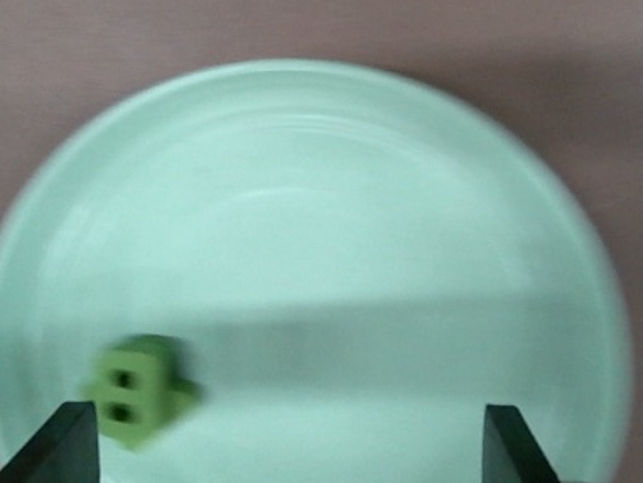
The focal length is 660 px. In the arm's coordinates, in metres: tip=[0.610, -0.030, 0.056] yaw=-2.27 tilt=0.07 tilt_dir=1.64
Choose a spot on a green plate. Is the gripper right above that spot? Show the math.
Green plate: at (529, 218)
Spot straight below the gripper: (309, 352)
Offset right in the picture ≈ 0.069 m
Offset up in the picture ≈ 0.048 m
Picture right, in the arm's axes = (cos(yaw), sin(yaw)) = (cos(-2.27), sin(-2.27)) = (-0.644, -0.765)
Picture up, in the arm's axes = (-sin(yaw), cos(yaw)) = (0.765, -0.644)
Move = offset right × picture right + offset up × picture up = 0.069 × (-0.644, -0.765) + 0.048 × (0.765, -0.644) = (-0.008, -0.084) m
Goal = tip + move = (0.610, -0.030) + (-0.008, -0.084) = (0.602, -0.114) m
Distance to move = √((-0.008)² + (-0.084)²) = 0.084 m
Lined up (within 0.02 m)? 0.084 ≥ 0.02, so no
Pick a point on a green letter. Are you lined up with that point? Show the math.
Green letter: at (140, 389)
Spot straight below the gripper: (309, 352)
Offset right in the picture ≈ -0.053 m
Offset up in the picture ≈ -0.007 m
Picture right, in the arm's axes = (cos(yaw), sin(yaw)) = (cos(-2.27), sin(-2.27)) = (-0.644, -0.765)
Picture up, in the arm's axes = (-sin(yaw), cos(yaw)) = (0.765, -0.644)
Move = offset right × picture right + offset up × picture up = -0.053 × (-0.644, -0.765) + (-0.007) × (0.765, -0.644) = (0.029, 0.045) m
Goal = tip + move = (0.610, -0.030) + (0.029, 0.045) = (0.639, 0.015) m
Distance to move = √(0.029² + 0.045²) = 0.054 m
Lined up (within 0.02 m)? 0.054 ≥ 0.02, so no
